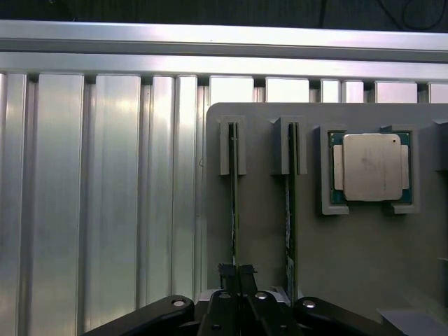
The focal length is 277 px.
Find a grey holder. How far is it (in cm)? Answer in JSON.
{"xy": [266, 237], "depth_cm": 18.3}
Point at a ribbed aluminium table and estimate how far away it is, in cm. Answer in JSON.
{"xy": [104, 195], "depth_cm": 19.1}
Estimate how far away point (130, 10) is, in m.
1.041
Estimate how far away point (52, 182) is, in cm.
19.0
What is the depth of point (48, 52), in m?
0.195
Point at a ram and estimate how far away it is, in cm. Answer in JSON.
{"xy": [234, 210], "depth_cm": 17.3}
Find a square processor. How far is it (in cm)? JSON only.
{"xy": [370, 166], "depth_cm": 17.3}
